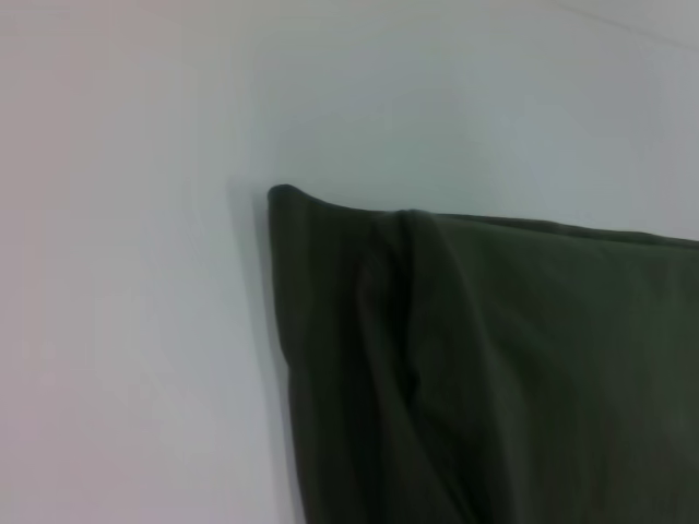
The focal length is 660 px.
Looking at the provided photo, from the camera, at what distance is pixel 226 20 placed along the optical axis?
0.898 ft

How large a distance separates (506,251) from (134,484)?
0.173 meters

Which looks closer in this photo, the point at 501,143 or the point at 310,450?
the point at 310,450

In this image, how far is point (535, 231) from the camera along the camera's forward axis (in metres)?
0.298

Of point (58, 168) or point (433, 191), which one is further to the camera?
point (433, 191)

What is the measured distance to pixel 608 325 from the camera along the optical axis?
291mm

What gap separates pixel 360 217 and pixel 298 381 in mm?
68

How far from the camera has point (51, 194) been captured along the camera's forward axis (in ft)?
0.683

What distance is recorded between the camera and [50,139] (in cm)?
21.6

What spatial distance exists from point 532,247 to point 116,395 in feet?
0.603

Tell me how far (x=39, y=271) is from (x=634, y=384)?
9.16 inches

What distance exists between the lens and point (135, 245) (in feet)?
0.699

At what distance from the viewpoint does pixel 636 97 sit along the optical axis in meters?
0.392

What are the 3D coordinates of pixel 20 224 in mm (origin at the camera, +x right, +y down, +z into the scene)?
(-96, -13, 200)

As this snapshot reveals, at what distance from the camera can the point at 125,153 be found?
0.741ft

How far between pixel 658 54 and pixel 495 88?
0.163 metres

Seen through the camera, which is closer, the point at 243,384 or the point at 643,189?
the point at 243,384

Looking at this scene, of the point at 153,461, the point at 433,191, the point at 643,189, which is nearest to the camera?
the point at 153,461

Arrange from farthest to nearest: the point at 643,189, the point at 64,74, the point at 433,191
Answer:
the point at 643,189
the point at 433,191
the point at 64,74

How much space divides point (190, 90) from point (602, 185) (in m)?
0.210

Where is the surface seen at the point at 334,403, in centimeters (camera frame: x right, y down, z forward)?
(-0.2, 4.5, 21.6)

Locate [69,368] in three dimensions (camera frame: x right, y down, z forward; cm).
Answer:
(-7.7, 2.9, 18.9)

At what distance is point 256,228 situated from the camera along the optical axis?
23.6 centimetres
